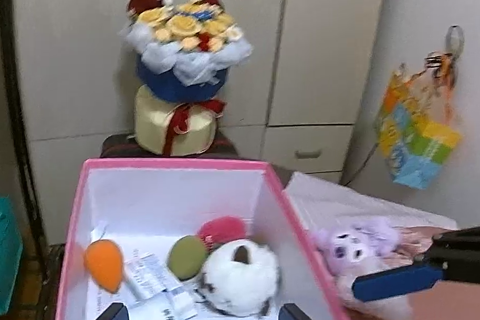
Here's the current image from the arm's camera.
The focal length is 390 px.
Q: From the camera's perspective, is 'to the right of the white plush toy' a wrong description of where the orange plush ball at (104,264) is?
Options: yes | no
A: yes
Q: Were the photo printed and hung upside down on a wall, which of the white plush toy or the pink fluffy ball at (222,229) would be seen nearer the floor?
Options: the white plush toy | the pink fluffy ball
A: the pink fluffy ball
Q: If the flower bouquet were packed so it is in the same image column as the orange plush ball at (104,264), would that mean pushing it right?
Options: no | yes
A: no
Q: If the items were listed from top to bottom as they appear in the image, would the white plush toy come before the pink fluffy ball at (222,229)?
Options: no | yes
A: no
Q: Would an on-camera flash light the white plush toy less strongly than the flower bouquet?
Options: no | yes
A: no
